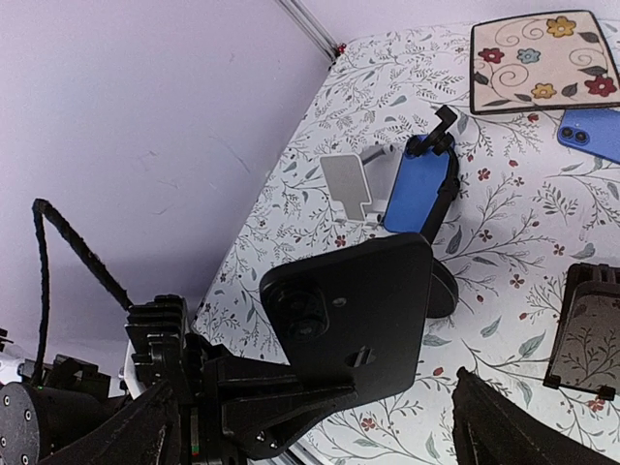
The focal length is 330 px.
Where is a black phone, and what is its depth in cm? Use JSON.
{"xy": [345, 309], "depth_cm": 13.4}
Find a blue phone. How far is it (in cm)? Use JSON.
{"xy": [591, 131], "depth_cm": 26.7}
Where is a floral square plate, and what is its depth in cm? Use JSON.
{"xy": [547, 60], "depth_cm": 33.0}
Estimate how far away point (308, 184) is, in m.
0.54
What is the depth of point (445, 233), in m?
0.35
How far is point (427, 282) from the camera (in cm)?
13.3
